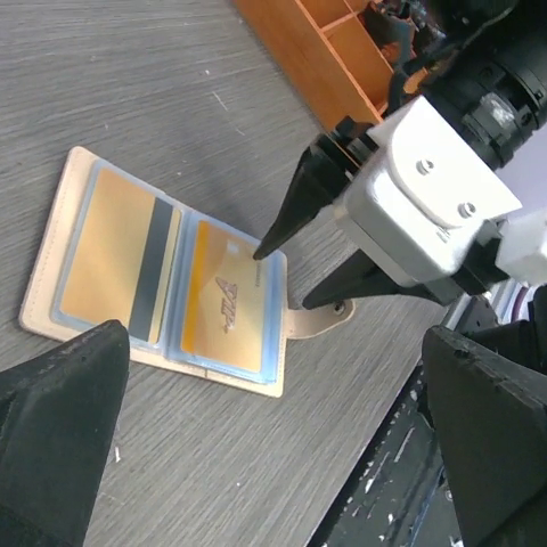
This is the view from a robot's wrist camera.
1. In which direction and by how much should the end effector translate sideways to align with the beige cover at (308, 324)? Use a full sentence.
To be in line with the beige cover, the fingertips should slide 2.0 cm right.
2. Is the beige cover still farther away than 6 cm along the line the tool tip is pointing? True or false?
True.
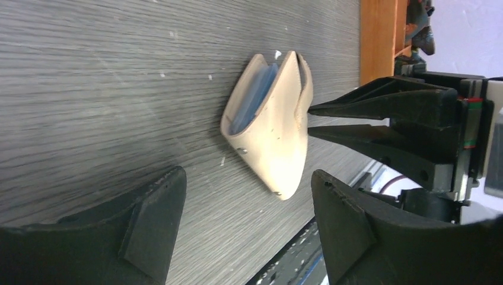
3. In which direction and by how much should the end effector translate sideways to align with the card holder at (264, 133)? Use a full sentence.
To be in line with the card holder at (264, 133), the fingertips should slide 1.1 cm right.
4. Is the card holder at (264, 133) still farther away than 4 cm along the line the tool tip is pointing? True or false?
False.
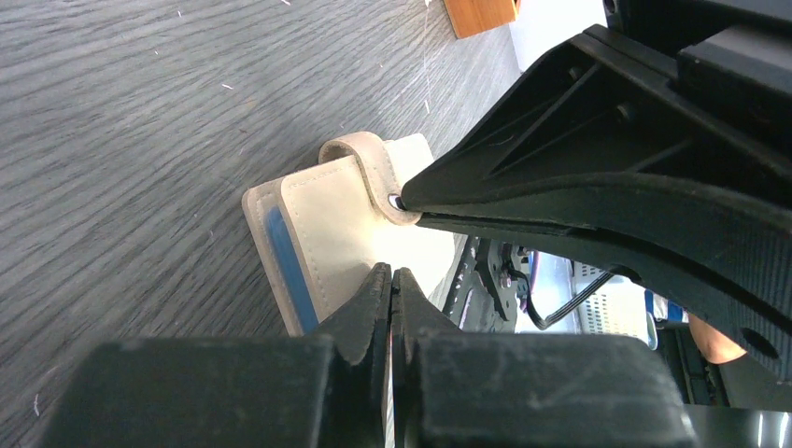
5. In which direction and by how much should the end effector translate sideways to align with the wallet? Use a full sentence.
To be in line with the wallet, the fingertips should slide 1.8 cm left.
